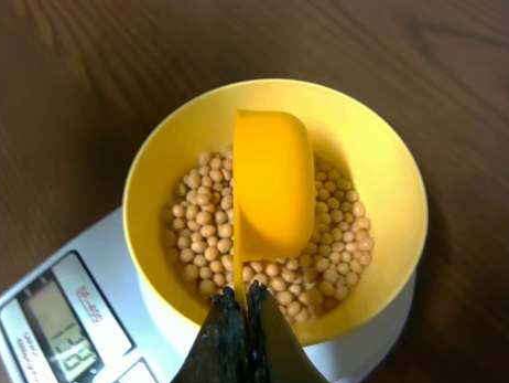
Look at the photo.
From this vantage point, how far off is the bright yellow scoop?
11.6 cm
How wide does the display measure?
1.8 cm
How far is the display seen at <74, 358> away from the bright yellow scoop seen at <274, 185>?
14.0 cm
